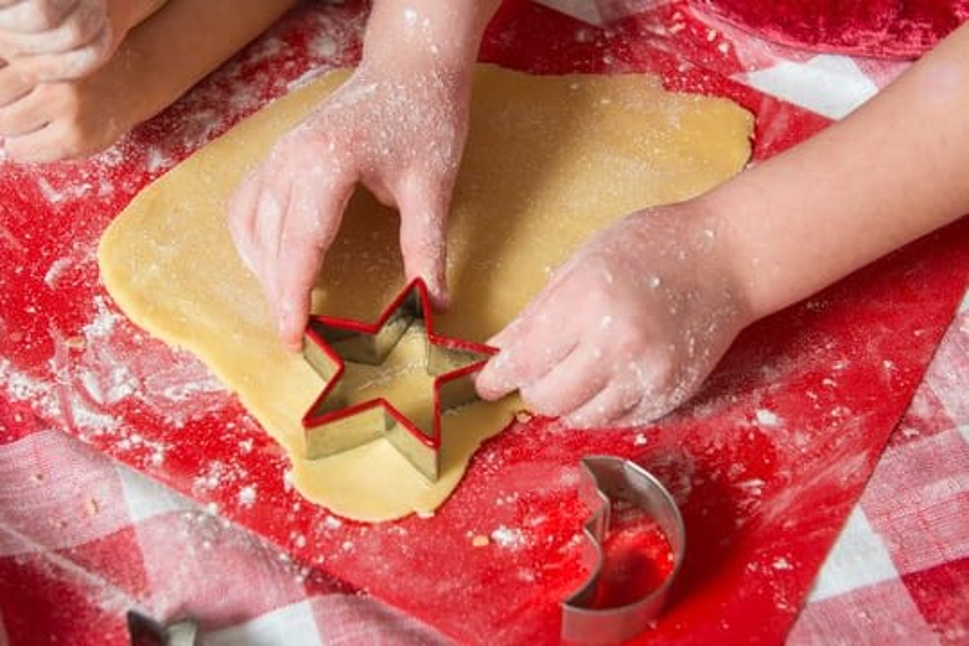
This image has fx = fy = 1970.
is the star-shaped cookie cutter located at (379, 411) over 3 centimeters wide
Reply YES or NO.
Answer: YES
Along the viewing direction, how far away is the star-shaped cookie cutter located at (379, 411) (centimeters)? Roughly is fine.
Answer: around 71 centimeters
